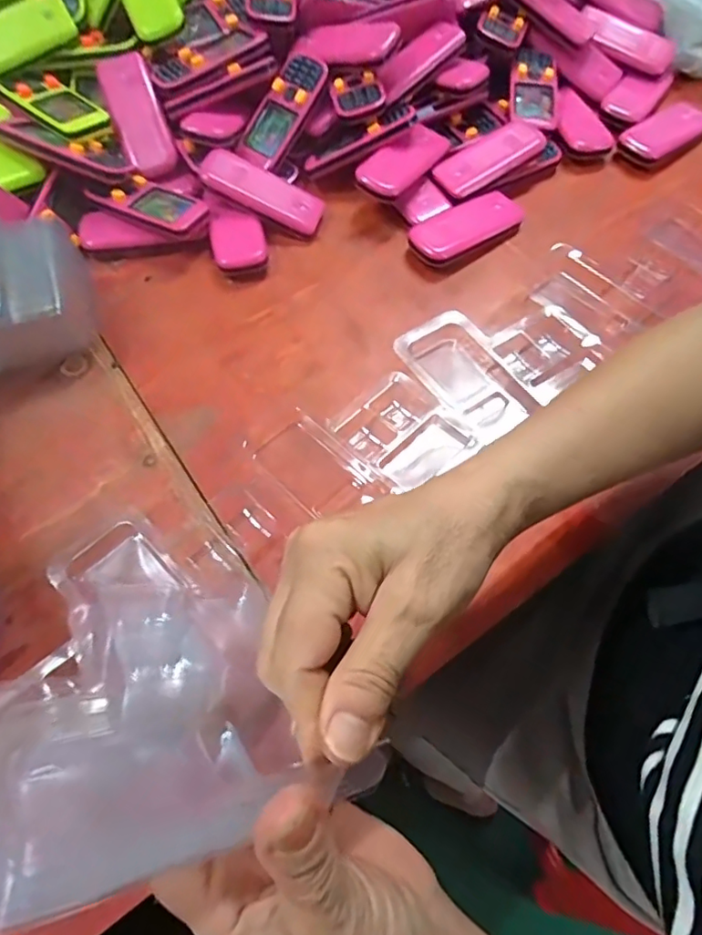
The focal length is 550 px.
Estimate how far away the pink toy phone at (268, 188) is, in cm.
47.2
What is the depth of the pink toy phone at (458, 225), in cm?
47.8
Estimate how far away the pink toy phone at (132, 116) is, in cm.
48.2
